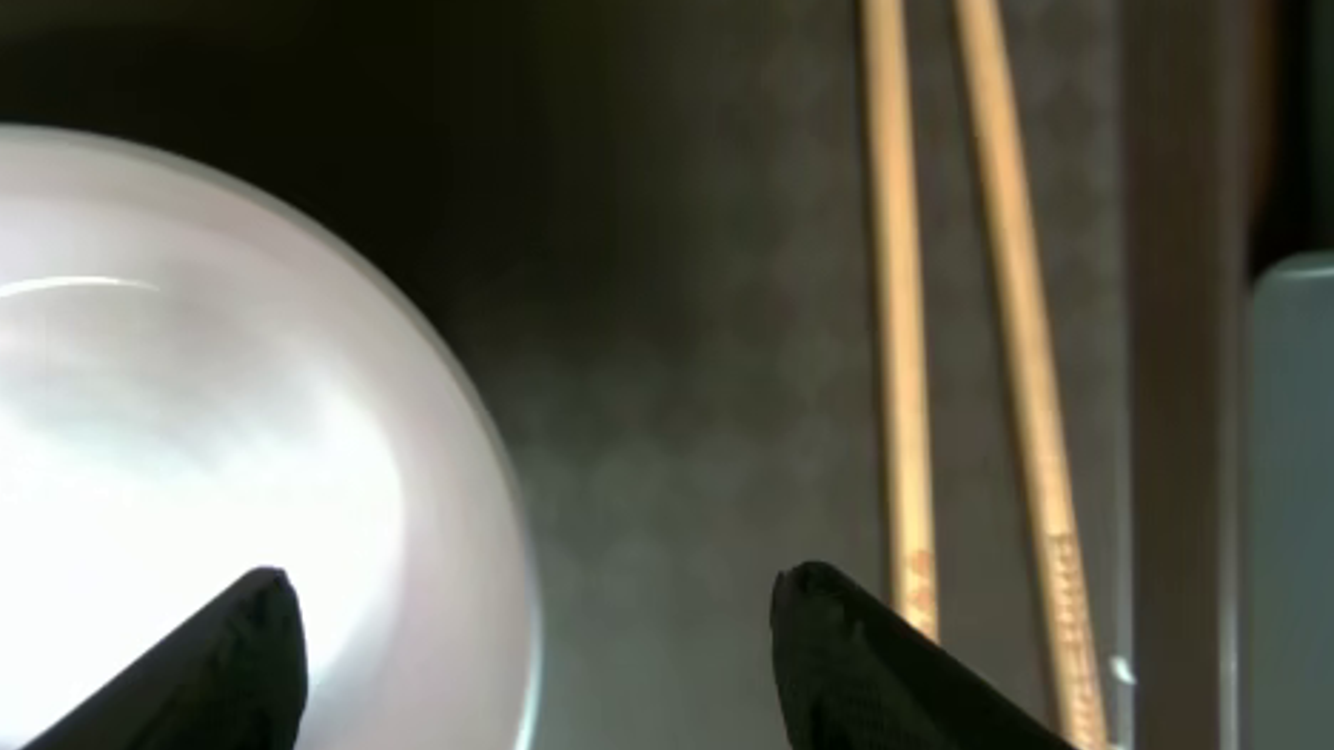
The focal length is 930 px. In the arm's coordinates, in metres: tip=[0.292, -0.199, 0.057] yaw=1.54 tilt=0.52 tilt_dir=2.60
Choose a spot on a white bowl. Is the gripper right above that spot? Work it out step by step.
White bowl: pixel (27, 386)
Going straight down, the gripper lands at: (441, 506)
Gap right in the image ~ -0.061 m
Gap up in the image ~ 0.017 m
Image right, in the arm's axes = (cos(yaw), sin(yaw)) = (cos(1.54), sin(1.54)) = (0.031, 1.000)
Image up, in the arm's axes = (-sin(yaw), cos(yaw)) = (-1.000, 0.031)
Move = gap right * image right + gap up * image up = -0.061 * (0.031, 1.000) + 0.017 * (-1.000, 0.031) = (-0.019, -0.060) m
Target = tip + move = (0.292, -0.199) + (-0.019, -0.060) = (0.273, -0.259) m
Distance to move = sqrt((-0.019)**2 + (-0.060)**2) = 0.063 m
Lined up (within 0.02 m)? 0.063 >= 0.02, so no
